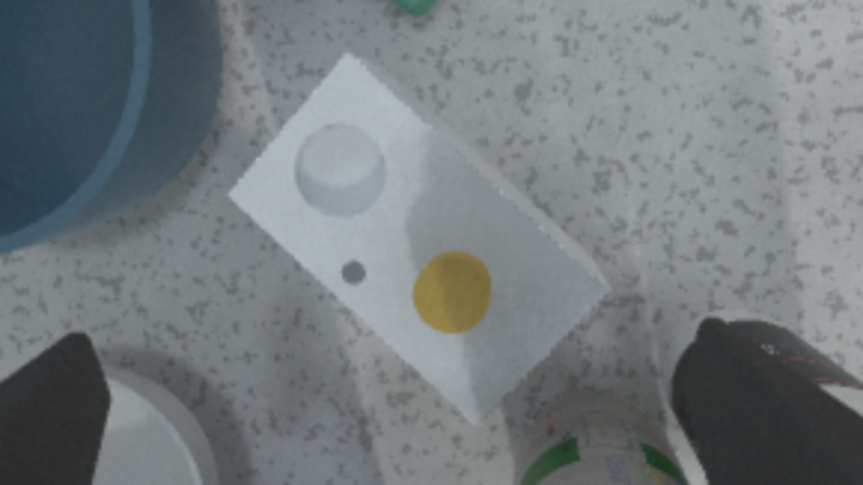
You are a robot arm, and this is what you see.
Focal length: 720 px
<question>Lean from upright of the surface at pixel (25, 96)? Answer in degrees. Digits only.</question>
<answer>90</answer>
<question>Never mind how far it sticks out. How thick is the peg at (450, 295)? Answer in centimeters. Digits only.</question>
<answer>2</answer>
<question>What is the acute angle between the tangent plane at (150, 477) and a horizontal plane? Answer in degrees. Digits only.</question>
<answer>0</answer>
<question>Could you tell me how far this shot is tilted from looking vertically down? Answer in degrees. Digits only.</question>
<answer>11</answer>
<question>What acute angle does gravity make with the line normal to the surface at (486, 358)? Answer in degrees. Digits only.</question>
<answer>0</answer>
